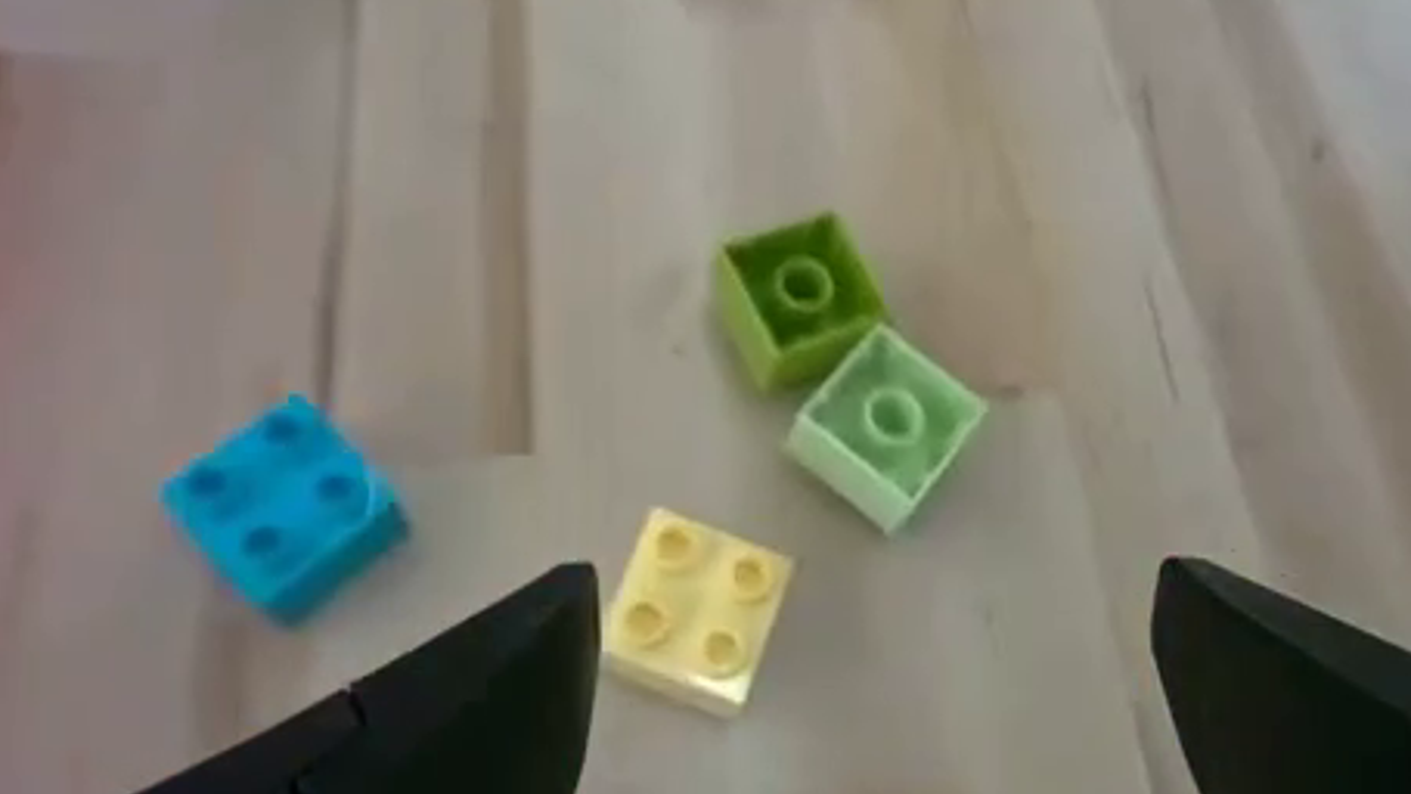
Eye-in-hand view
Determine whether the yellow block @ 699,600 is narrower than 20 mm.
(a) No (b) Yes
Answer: (a) No
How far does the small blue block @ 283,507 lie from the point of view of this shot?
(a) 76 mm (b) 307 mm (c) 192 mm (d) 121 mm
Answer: (c) 192 mm
